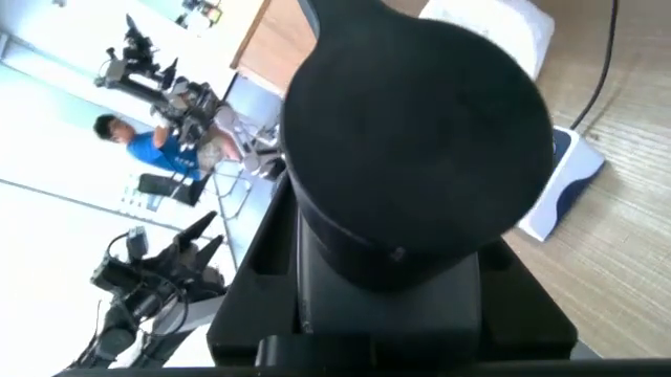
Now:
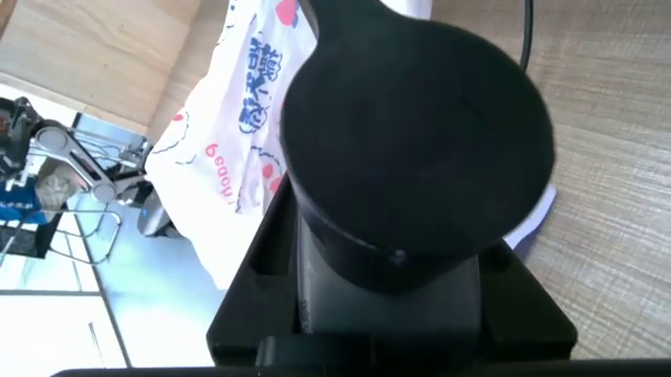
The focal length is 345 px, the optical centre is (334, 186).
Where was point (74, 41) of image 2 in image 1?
[283, 47]
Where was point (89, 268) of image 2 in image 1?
[222, 221]
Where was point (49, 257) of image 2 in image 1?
[197, 207]
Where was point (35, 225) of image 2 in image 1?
[191, 181]
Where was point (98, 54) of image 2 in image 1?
[294, 57]
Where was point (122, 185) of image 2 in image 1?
[264, 159]
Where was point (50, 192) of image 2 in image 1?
[206, 155]
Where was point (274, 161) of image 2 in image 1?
hidden
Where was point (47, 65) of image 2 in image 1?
[265, 63]
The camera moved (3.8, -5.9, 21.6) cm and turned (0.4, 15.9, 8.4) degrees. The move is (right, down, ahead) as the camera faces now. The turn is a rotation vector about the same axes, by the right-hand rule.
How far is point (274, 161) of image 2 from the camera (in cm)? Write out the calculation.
Match in image 1: hidden, so can't triangulate
Depth ~ 39.2 cm
